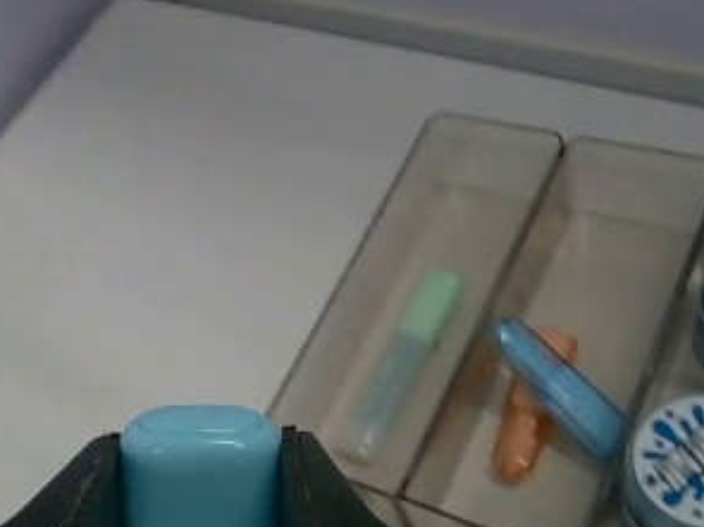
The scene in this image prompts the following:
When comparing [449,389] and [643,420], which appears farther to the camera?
[449,389]

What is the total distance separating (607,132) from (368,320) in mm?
193

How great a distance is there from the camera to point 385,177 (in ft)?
2.024

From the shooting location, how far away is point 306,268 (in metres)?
0.585

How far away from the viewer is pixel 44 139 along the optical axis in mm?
711

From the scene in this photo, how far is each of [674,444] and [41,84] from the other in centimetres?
59.8

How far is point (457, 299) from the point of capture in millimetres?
533

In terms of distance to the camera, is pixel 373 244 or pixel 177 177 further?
pixel 177 177

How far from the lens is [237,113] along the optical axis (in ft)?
2.237

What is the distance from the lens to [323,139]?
0.647 metres

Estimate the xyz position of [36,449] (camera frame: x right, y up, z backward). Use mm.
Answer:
(-189, -112, -544)

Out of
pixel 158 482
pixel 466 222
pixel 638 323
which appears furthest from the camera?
pixel 466 222

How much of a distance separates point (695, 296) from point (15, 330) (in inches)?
16.15

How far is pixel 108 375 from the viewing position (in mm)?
566

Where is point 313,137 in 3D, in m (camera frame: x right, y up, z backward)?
(-0.027, 0.085, -0.650)

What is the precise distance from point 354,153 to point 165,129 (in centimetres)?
14.9

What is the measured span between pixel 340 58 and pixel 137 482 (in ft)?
1.942

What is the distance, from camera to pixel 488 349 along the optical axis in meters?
0.476

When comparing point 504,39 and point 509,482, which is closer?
point 509,482

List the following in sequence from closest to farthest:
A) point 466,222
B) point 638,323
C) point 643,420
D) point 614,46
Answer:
1. point 643,420
2. point 638,323
3. point 466,222
4. point 614,46

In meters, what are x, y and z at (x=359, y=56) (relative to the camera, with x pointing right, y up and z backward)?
(0.003, 0.147, -0.690)

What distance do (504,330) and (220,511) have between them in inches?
13.88

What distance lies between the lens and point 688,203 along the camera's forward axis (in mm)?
521
